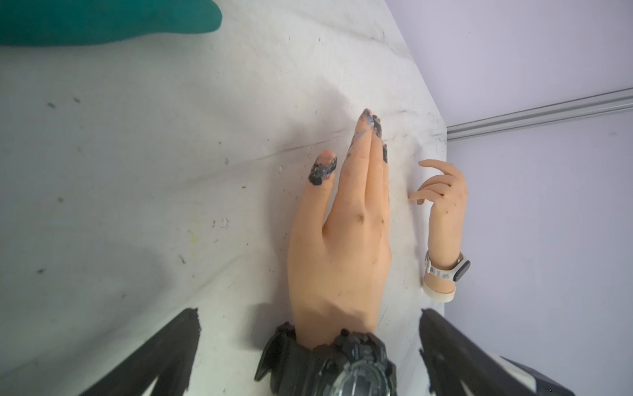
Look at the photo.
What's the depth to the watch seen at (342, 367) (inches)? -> About 4.6 inches.
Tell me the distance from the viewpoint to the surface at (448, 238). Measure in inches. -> About 13.2 inches.
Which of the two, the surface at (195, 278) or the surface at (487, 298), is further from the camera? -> The surface at (487, 298).
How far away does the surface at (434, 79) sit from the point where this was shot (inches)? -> About 19.0 inches.
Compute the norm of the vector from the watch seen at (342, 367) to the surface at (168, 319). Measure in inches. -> About 3.5 inches.
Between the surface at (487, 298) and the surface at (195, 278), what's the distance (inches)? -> About 25.9 inches.
